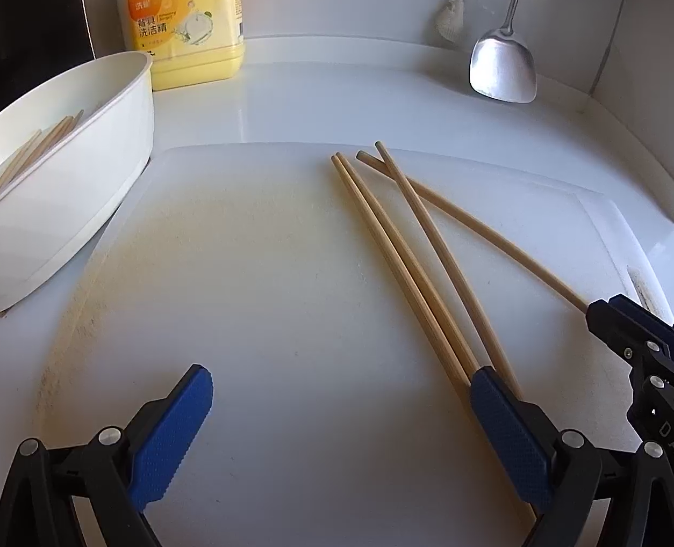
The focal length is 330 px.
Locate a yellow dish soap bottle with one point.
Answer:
(186, 9)

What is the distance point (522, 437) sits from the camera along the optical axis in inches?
2.66

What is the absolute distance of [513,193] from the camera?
0.20m

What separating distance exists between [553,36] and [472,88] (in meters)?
0.20

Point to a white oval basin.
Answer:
[47,203]

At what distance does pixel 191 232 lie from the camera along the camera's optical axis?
0.544 ft

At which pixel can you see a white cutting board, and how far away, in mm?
(262, 348), 129 mm

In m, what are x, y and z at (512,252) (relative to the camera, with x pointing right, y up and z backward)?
(0.099, 0.012, -0.167)

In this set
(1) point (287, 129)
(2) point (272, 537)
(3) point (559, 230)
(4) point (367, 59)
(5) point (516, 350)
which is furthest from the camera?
(4) point (367, 59)

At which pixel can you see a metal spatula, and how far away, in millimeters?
(503, 68), 302 millimeters

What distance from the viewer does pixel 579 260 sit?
0.555 feet

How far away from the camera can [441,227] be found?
6.85 inches

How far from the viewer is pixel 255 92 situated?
30.2 centimetres

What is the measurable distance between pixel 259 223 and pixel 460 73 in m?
0.39

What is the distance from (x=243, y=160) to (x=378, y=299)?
0.13 m

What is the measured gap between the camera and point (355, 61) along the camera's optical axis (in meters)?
0.37

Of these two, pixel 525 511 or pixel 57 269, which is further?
pixel 57 269

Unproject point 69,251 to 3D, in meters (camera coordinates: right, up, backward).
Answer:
(-0.163, 0.014, -0.152)

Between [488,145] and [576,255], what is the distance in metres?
0.14

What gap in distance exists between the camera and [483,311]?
5.57 inches

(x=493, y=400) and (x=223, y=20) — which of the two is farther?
(x=223, y=20)
